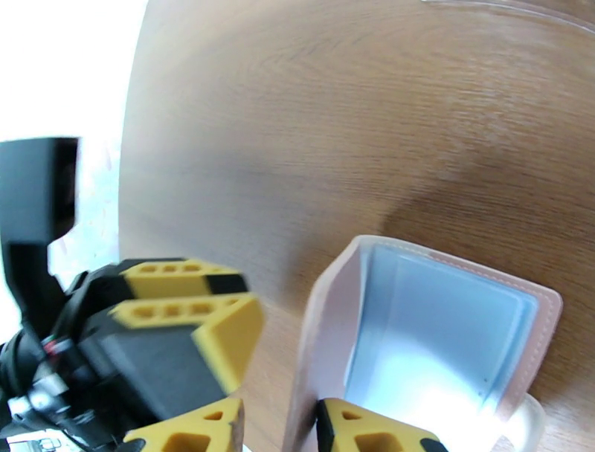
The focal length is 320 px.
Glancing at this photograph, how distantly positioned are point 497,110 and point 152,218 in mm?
344

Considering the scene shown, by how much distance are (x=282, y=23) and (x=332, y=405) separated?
7.75 inches

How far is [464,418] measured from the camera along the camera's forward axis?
0.337ft

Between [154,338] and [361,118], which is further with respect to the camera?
[361,118]

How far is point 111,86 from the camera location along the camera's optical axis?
17.21 inches

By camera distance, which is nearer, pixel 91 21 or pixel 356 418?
pixel 356 418

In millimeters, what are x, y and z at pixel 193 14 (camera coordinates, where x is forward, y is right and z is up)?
(239, -102, 236)

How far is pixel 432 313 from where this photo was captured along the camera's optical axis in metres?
0.11

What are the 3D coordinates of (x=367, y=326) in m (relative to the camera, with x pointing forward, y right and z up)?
(0.138, 0.034, -0.038)

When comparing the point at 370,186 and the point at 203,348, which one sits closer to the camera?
the point at 203,348

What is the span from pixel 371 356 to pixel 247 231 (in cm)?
10.9

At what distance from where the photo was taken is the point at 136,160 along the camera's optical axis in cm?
37.2

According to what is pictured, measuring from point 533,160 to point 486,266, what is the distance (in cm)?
4.3

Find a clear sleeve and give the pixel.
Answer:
(439, 334)

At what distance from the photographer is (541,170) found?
0.08 meters

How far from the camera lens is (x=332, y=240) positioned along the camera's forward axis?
0.495ft

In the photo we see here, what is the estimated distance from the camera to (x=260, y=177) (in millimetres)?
183

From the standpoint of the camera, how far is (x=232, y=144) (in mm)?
203
